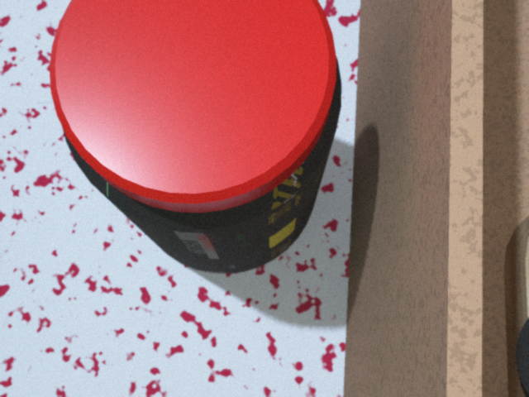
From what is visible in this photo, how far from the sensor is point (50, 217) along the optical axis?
0.299 m

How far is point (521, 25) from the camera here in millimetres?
312

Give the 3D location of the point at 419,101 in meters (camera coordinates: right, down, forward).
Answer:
(0.035, -0.022, 0.160)

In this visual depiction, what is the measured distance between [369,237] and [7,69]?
0.181m

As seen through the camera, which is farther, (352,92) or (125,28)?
(352,92)

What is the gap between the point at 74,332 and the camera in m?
0.289

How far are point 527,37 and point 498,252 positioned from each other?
9.7cm

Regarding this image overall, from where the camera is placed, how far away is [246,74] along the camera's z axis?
6.72 inches

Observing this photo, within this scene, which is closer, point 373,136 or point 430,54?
point 430,54

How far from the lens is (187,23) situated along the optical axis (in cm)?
17.4

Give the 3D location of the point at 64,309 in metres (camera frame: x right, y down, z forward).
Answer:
(-0.082, 0.046, 0.291)

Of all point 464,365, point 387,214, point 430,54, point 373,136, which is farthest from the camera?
point 373,136

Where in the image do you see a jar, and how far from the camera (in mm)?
(201, 118), 168 mm

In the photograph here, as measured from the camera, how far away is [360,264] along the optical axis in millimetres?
252

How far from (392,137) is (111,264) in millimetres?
145

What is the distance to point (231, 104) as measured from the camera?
6.66 inches

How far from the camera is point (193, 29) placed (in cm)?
17.3

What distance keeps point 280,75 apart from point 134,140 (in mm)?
38
